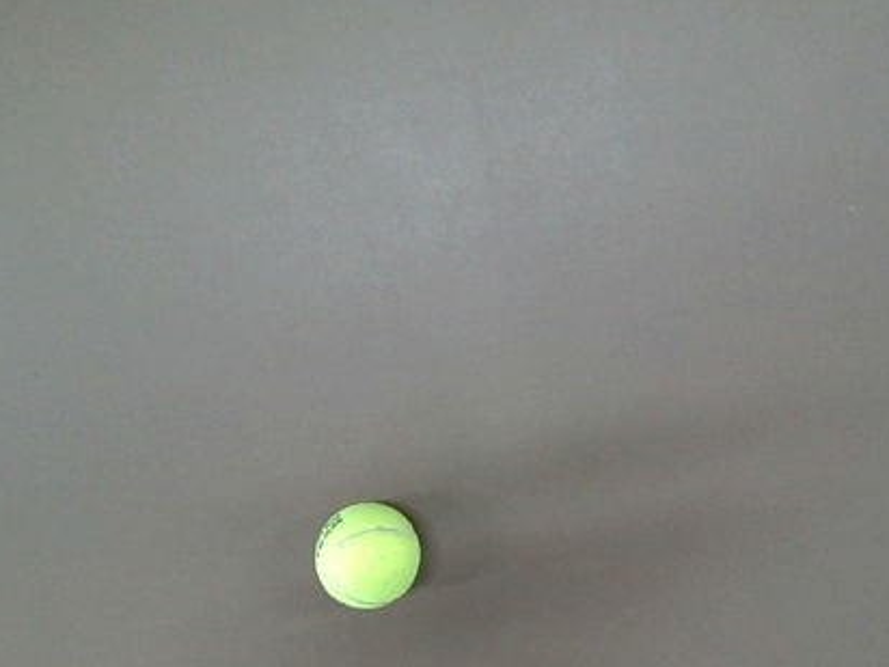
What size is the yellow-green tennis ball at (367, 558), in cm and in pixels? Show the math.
True span ≈ 6.3 cm
Endpoints: (367, 504), (367, 607)
Span in pixels = 607 - 504 = 103 px
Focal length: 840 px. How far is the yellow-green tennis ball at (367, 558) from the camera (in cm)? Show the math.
Depth = focal length · true span / span in pixels = 840 · 6.3 / 103 = 51.4 cm
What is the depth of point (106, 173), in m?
0.52
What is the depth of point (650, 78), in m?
0.51
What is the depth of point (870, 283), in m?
0.54
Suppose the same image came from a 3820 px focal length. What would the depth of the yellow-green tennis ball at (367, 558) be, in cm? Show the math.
Depth = focal length · true span / span in pixels = 3820 · 6.3 / 103 = 233.7 cm
